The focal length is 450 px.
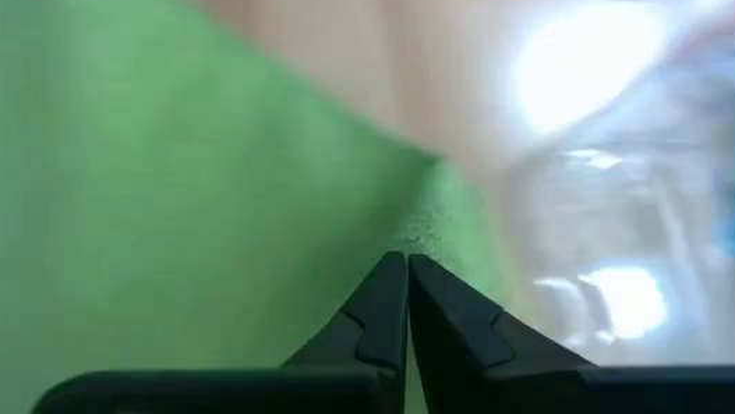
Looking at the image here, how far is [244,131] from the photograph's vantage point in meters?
0.153

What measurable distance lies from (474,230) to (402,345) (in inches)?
4.54

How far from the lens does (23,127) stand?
0.424 feet

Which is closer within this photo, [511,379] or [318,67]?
[511,379]

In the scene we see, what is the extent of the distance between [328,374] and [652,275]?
0.214 m

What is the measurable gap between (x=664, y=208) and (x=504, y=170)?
0.312 feet

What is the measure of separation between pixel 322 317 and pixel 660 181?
0.609 feet

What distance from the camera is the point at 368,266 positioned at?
155 mm

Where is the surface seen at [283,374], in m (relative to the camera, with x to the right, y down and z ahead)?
(-0.006, 0.013, 0.035)

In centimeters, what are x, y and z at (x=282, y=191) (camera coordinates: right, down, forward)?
(-2.8, -0.5, 15.2)

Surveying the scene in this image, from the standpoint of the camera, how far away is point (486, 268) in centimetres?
17.2

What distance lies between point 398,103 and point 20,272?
13.2cm

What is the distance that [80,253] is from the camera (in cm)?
12.6

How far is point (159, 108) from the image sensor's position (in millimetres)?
145

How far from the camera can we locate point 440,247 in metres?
0.167

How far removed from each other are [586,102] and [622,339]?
0.368ft

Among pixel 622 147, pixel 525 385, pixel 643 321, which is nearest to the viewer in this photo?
pixel 525 385

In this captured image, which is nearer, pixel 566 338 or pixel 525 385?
pixel 525 385

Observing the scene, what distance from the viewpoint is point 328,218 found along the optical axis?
6.10 inches

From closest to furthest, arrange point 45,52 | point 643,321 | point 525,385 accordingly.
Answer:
point 525,385, point 45,52, point 643,321

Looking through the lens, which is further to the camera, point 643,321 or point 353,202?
point 643,321

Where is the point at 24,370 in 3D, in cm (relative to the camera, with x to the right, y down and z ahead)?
(-8.6, 4.1, 11.5)

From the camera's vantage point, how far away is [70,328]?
4.75 inches
